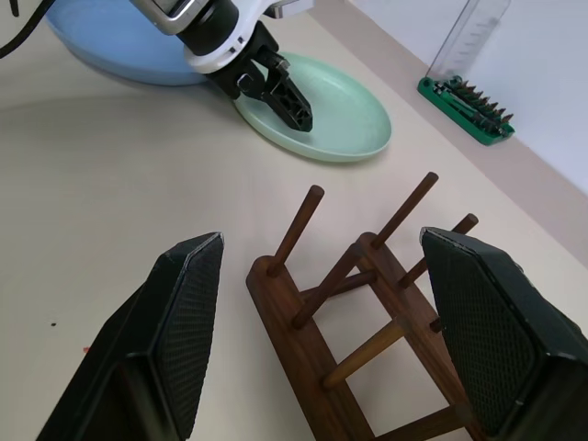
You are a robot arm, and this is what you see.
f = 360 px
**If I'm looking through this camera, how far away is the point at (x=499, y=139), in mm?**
557 millimeters or so.

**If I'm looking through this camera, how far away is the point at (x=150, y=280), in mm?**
71 millimeters or so.

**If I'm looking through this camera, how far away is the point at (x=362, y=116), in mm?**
458 millimeters or so.

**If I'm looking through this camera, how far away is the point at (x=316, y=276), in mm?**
268 millimeters or so.

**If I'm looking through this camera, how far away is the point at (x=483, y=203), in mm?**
420 millimeters or so.

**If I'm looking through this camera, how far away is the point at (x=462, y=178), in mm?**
443 millimeters or so.

